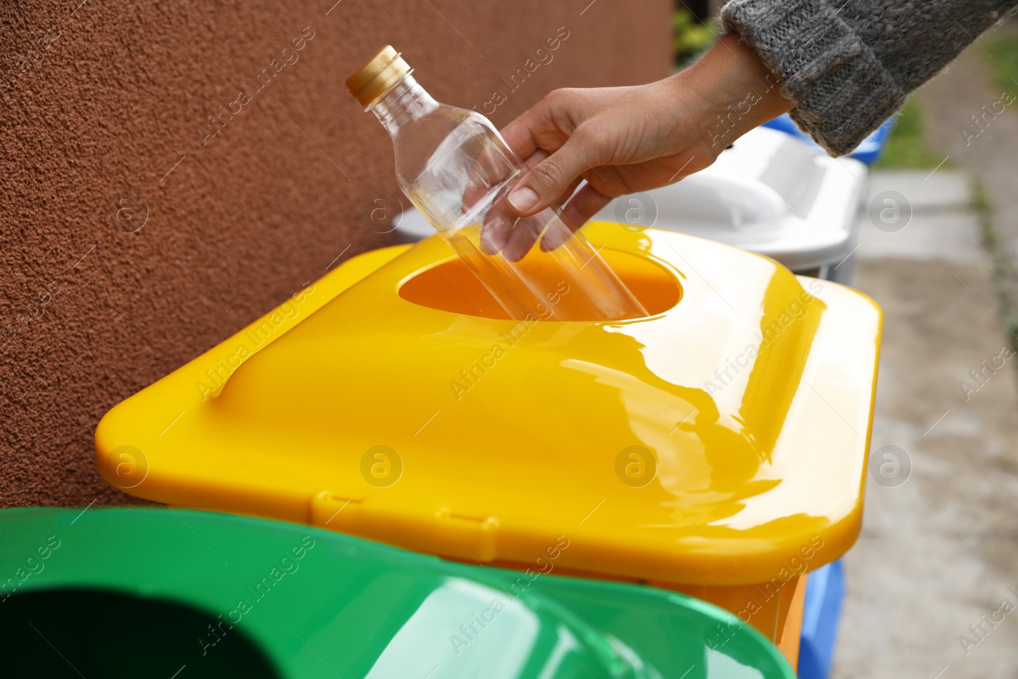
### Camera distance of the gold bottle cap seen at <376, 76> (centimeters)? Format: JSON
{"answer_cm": 61.2}

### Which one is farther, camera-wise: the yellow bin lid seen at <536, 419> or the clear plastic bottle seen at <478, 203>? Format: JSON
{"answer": "clear plastic bottle"}

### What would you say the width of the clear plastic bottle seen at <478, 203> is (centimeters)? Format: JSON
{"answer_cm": 6.7}

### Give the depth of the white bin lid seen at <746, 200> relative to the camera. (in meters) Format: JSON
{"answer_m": 0.871}

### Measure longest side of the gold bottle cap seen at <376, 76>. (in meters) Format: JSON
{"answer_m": 0.033}

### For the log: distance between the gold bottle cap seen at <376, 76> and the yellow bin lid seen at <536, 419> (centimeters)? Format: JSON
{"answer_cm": 19.7}

